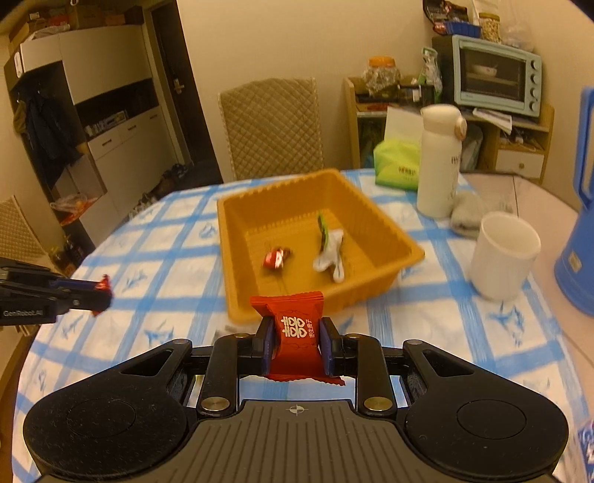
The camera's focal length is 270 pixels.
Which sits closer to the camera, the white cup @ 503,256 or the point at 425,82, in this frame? the white cup @ 503,256
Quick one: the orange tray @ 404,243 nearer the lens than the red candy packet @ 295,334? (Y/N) N
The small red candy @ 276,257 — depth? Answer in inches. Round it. 16 inches
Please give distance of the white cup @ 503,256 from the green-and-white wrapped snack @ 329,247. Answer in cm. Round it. 23 centimetres
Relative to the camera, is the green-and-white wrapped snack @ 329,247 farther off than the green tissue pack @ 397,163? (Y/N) N
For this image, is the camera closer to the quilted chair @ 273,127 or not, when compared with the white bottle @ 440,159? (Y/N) N
